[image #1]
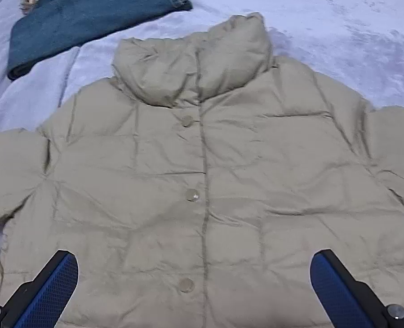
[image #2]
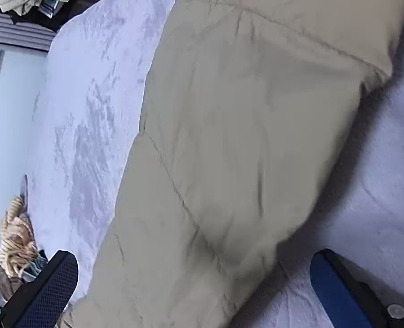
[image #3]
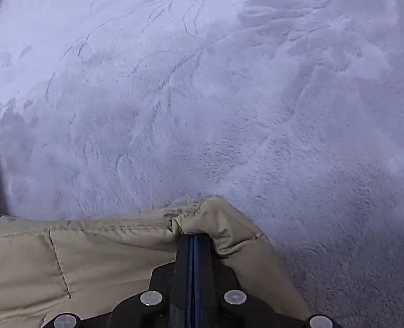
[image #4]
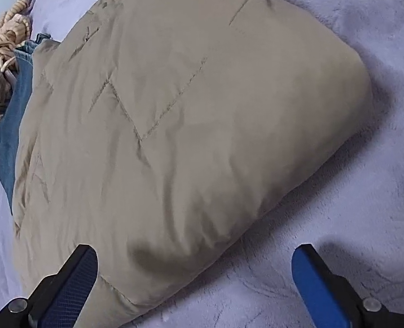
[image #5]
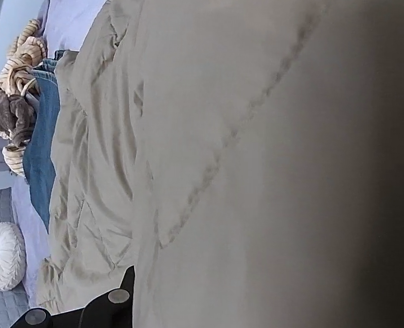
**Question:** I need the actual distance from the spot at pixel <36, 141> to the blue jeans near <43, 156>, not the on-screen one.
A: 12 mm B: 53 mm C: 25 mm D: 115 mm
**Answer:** B

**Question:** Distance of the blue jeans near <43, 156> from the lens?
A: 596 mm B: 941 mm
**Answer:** A

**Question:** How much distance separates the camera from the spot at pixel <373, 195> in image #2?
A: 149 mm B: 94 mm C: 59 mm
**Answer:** B

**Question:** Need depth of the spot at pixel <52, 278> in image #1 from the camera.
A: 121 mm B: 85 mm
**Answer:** B

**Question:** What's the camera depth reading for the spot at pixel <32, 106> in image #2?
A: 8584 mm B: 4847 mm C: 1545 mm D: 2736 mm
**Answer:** C

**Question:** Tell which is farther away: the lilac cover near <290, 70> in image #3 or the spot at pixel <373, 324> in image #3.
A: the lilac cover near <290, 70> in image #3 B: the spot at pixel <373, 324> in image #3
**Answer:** A

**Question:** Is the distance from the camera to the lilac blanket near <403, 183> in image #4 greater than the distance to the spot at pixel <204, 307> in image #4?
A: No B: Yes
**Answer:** A

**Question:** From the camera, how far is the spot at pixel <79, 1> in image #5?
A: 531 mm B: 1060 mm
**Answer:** A

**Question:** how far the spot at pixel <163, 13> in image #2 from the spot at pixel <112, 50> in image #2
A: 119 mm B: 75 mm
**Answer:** A

